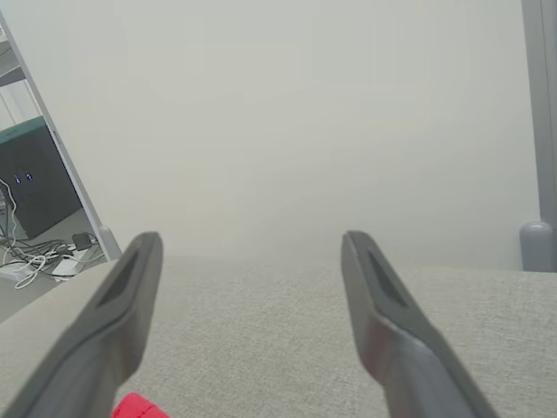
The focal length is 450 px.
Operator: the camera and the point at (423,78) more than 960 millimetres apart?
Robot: no
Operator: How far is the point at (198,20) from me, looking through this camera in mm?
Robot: about 728 millimetres
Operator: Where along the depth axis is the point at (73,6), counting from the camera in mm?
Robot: about 853 millimetres
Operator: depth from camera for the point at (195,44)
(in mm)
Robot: about 752 millimetres
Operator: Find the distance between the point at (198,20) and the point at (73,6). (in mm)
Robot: about 318 millimetres
